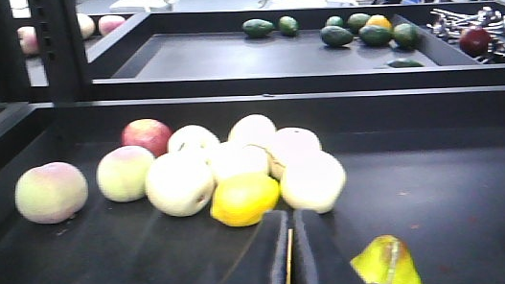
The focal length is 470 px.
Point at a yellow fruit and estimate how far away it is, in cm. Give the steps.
Location: (242, 197)
Edge pixels: (212, 199), (278, 199)
Span in pixels = 278 - 212 = 66 px
Real span ≈ 8.3 cm
Depth = focal length · real span / span in pixels = 470 · 8.3 / 66 = 59.1 cm
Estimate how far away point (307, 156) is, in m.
0.62
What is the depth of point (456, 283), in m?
0.50
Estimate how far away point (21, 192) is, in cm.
59.2
